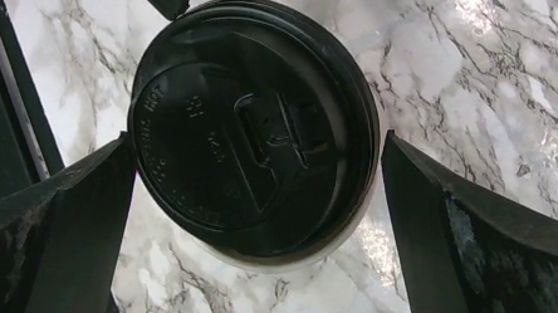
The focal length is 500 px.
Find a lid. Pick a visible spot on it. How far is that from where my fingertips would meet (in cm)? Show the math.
Where the fingertips would meet: pixel (257, 152), depth: about 14.9 cm
Lid: pixel (255, 131), depth: about 15.0 cm
Ahead = object depth - fingertip depth = 15.0 - 14.9 = 0.1 cm
Right of the fingertips: about -0.1 cm
Down from the fingertips: about -0.6 cm
Total distance = sqrt(ahead^2 + right^2 + down^2) = sqrt(0.1^2 + (-0.1)^2 + (-0.6)^2) = 0.6 cm
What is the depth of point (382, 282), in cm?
27.1
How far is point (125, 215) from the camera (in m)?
0.14
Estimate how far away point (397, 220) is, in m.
0.13
